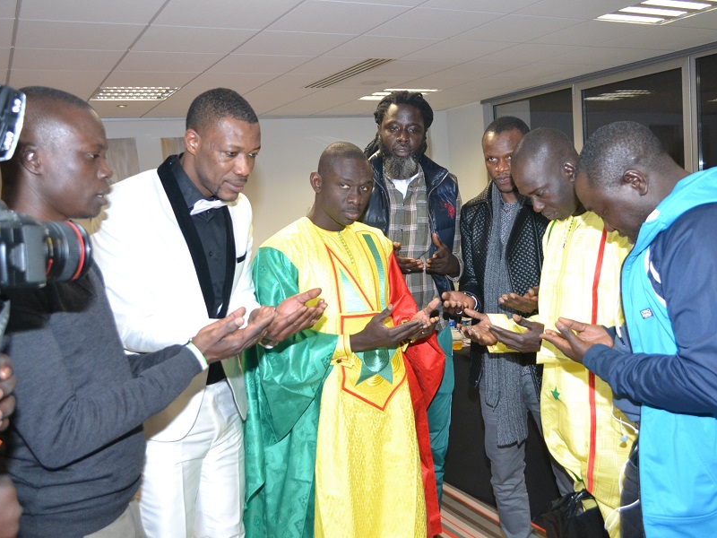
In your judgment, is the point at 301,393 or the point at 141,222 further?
the point at 301,393

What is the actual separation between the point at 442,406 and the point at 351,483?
75 centimetres

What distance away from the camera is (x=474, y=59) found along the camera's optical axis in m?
6.32

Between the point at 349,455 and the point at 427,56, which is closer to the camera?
the point at 349,455

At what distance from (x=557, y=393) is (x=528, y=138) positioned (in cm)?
91

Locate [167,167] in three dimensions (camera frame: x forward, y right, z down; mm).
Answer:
(2093, -617, -328)

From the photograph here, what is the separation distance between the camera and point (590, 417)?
6.97 feet

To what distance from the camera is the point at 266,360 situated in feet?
7.73

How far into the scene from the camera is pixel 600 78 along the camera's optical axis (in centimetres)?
752

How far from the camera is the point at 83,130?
149 centimetres

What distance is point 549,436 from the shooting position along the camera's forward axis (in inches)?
90.5

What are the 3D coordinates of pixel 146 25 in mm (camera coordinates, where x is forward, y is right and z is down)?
(4458, -1453, -1670)

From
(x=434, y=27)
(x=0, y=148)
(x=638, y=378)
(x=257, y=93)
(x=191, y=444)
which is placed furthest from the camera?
(x=257, y=93)

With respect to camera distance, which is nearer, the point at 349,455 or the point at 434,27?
the point at 349,455

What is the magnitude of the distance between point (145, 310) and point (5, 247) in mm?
986

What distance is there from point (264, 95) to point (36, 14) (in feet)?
11.8

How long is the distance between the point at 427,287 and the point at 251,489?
4.14 feet

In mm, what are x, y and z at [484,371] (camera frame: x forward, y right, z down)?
(2824, 555, 452)

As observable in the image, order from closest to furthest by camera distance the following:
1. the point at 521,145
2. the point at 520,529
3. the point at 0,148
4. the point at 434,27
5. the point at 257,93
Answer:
the point at 0,148, the point at 521,145, the point at 520,529, the point at 434,27, the point at 257,93

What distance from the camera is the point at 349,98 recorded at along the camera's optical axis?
8.20m

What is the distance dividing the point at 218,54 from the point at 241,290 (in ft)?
12.4

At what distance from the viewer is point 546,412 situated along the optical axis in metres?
2.32

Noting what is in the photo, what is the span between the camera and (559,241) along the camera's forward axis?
233cm
